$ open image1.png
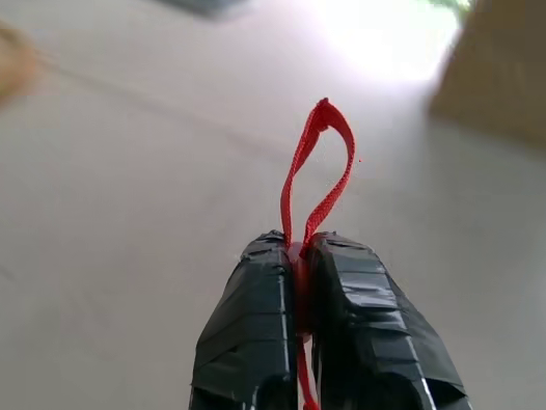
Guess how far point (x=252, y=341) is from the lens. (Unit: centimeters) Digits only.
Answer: 6.0
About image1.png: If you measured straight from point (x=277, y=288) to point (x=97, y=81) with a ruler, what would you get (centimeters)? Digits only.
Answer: 25.1
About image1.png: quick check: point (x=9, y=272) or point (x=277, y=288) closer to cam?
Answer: point (x=277, y=288)
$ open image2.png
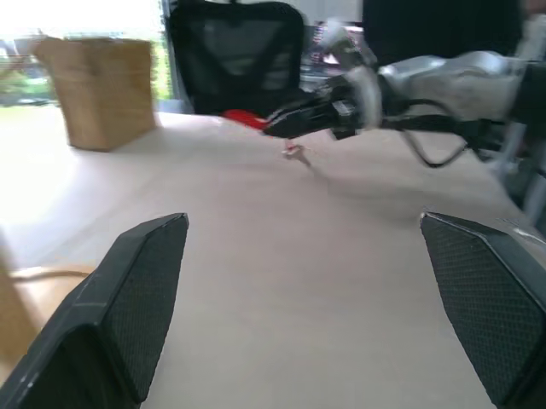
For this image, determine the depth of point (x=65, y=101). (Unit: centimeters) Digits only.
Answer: 47.1
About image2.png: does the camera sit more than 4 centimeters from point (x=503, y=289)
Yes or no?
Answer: Yes
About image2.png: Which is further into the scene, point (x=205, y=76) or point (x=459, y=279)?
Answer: point (x=205, y=76)
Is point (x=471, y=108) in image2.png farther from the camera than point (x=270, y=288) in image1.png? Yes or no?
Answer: Yes
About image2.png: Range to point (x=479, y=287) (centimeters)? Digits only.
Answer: 7.2
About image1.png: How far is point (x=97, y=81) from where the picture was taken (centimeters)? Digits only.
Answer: 26.8
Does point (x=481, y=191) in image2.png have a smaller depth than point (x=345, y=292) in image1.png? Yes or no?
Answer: No
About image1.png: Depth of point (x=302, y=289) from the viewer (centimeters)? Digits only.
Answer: 8.3
